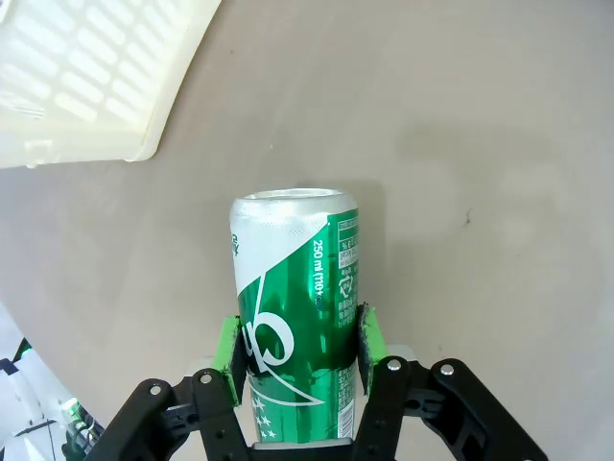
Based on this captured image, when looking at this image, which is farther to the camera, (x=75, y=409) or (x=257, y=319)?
(x=75, y=409)

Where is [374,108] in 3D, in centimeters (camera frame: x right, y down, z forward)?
(3.6, -7.0, 17.7)

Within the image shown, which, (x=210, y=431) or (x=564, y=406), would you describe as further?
(x=564, y=406)

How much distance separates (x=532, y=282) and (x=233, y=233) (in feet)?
0.529

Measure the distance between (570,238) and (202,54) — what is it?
10.01 inches

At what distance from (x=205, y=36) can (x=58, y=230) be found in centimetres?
24.2

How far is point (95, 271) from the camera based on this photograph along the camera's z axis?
276 millimetres

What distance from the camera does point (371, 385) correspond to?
4.07 inches

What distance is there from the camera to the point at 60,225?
285 mm

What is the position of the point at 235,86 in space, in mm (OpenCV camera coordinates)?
(-45, -94, 201)

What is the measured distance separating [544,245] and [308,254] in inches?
5.34

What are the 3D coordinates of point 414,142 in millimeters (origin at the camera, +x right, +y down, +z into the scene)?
(57, -50, 174)

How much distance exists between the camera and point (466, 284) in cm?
17.9

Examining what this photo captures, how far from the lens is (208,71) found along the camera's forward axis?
204mm

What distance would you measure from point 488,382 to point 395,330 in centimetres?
7.2

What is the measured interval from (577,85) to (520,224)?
8.8 centimetres

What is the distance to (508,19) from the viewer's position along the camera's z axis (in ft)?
0.466

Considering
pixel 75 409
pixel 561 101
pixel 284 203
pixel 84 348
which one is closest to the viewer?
pixel 284 203

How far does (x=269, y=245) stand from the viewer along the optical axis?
4.84 inches

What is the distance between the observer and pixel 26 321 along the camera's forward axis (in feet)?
1.172

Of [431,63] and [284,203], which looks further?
[431,63]

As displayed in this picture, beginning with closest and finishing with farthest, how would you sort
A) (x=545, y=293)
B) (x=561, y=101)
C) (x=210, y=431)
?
(x=210, y=431)
(x=561, y=101)
(x=545, y=293)

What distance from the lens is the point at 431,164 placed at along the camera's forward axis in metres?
0.174
